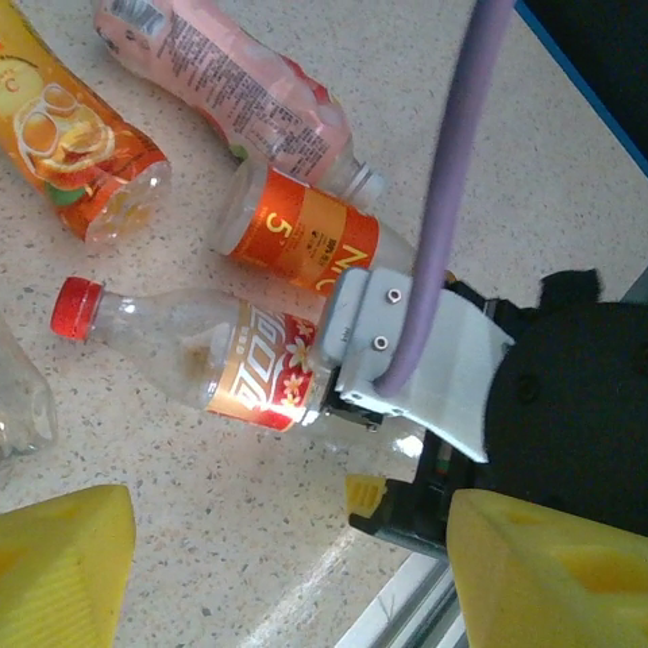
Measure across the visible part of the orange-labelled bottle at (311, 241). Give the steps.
Physical span ≈ 5.5 cm
Edges: (291, 283), (333, 197)
Span in the image = √((333 - 291)² + (283 - 197)²) = 96 px
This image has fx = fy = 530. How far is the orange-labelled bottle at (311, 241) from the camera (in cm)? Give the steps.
Depth = focal length × physical span / span in the image = 530 × 5.5 / 96 = 30.4 cm
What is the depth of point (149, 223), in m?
0.316
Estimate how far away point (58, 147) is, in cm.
25.5
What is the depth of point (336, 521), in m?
0.303
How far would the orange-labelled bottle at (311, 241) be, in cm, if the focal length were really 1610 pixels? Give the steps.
Depth = focal length × physical span / span in the image = 1610 × 5.5 / 96 = 92.2 cm
